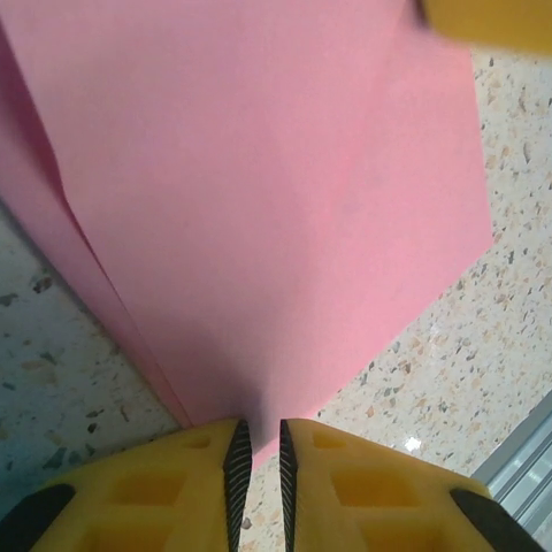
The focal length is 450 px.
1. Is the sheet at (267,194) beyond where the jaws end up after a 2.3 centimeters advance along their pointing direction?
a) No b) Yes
a
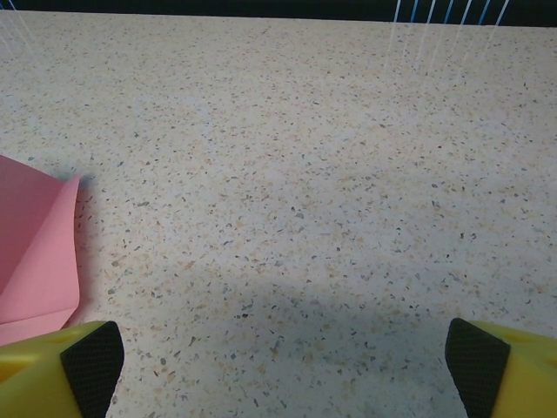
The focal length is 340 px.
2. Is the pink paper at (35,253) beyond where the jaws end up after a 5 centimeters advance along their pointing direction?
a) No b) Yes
b
